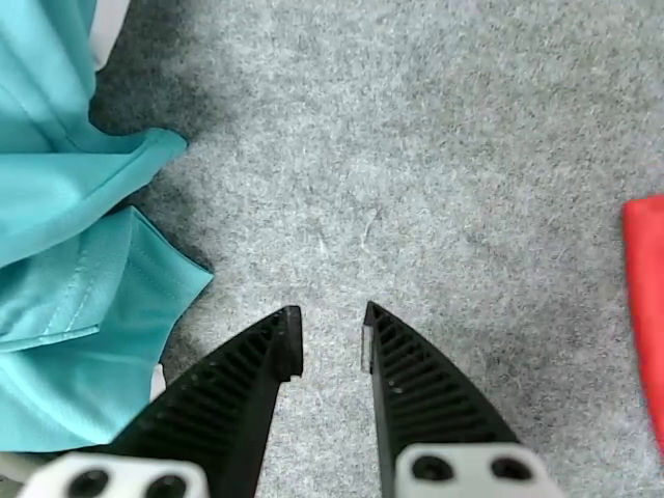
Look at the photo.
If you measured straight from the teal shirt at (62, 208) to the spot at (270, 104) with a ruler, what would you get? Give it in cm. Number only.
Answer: 9.0
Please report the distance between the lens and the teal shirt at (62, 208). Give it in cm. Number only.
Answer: 13.6
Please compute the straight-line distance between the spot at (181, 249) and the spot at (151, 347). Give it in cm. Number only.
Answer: 4.3
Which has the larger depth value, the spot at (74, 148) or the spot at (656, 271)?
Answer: spot at (656, 271)
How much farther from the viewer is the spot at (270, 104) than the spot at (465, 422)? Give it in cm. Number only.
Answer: 10.6
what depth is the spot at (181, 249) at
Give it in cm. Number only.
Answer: 21.1
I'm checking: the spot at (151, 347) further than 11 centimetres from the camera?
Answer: yes
